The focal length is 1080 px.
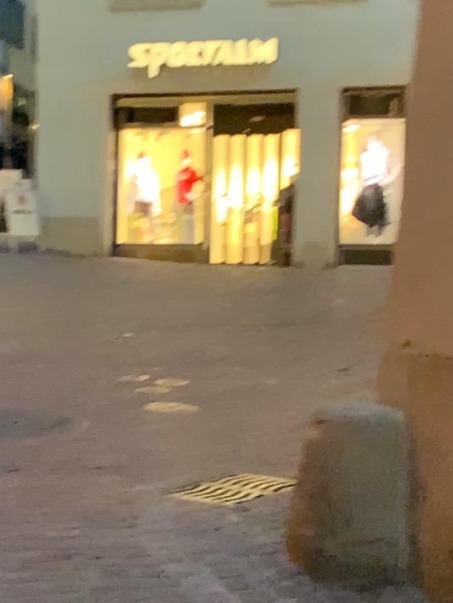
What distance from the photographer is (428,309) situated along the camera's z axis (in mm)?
3249

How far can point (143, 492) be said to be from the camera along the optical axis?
405cm

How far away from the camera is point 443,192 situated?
324cm

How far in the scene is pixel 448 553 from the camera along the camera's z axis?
312 centimetres

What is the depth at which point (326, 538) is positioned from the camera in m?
3.26
